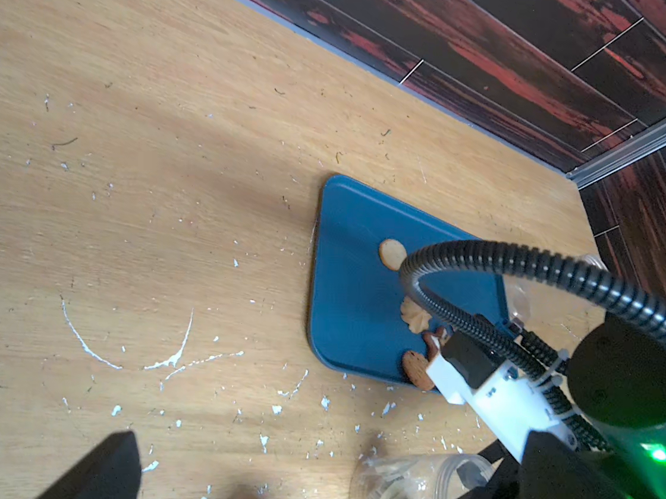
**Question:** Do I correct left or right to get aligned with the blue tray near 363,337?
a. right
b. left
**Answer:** a.

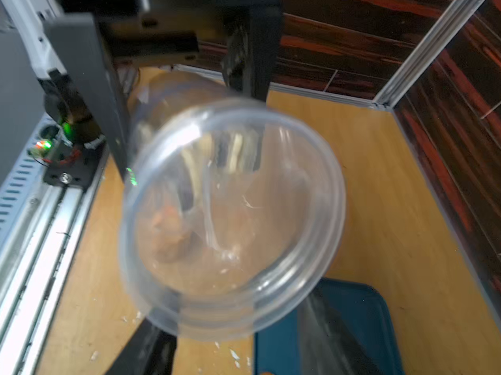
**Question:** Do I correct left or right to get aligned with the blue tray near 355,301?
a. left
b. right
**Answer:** b.

